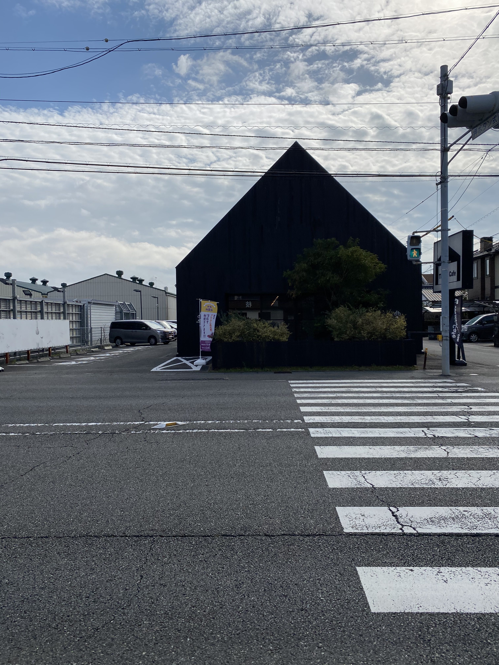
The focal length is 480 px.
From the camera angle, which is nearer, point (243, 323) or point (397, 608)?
point (397, 608)

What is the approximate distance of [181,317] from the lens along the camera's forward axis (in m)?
23.7

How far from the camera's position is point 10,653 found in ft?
8.59

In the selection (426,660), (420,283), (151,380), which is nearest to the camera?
(426,660)

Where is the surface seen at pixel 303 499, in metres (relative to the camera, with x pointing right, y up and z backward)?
(0.52, -1.63, -4.71)

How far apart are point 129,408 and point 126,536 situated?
5958 mm

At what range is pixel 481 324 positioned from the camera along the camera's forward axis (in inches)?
1323

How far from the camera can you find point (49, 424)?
8.45m

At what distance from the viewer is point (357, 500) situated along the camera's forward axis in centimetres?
466

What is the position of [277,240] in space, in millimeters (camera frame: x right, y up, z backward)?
(1347, 4466, -23422)

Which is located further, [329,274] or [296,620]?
[329,274]

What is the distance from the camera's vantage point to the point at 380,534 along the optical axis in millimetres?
3922

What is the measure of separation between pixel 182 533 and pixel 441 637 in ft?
6.79

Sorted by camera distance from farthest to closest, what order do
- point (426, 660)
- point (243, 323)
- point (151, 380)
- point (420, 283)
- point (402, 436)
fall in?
point (420, 283)
point (243, 323)
point (151, 380)
point (402, 436)
point (426, 660)

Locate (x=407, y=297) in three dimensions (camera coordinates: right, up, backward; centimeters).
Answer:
(763, 168, -2333)

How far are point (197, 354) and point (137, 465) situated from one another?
57.5 ft

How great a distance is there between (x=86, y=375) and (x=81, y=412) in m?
7.59

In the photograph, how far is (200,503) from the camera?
4625 millimetres

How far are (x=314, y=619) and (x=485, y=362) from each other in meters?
18.6

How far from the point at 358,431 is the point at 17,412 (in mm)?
6653

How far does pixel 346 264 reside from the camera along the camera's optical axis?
20.0m

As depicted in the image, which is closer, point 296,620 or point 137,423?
point 296,620

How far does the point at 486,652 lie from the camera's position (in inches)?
101
